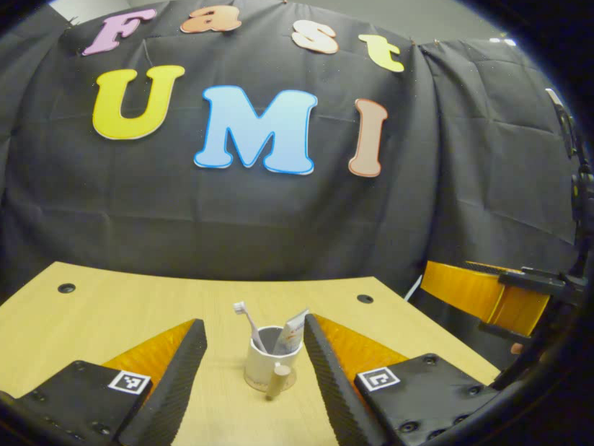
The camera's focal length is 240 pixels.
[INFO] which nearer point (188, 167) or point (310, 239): point (188, 167)
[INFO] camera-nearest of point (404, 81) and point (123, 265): point (123, 265)
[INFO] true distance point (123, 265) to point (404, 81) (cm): 140.8
